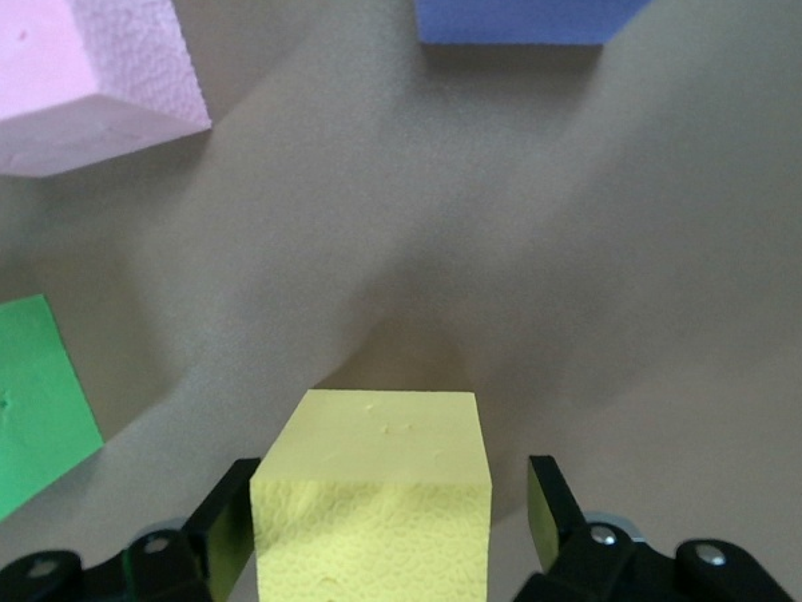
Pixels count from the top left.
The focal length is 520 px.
If the robot's rightward approach in the camera view was meant to end in line with the pink block at [98, 83], which error did it make, overshot or stopped short? Answer: overshot
Answer true or false: in the wrist camera view, the gripper is to the left of the pink block at [98, 83]. Answer: false
Using only one horizontal arrow key, which one, right or left, walks a crosshair from the yellow block at [370, 488] onto the green block at [47, 427]? Answer: left
If a tool must reach the yellow block at [370, 488] from the side not facing the green block at [47, 427], is that right or left, from the camera's view? Answer: right
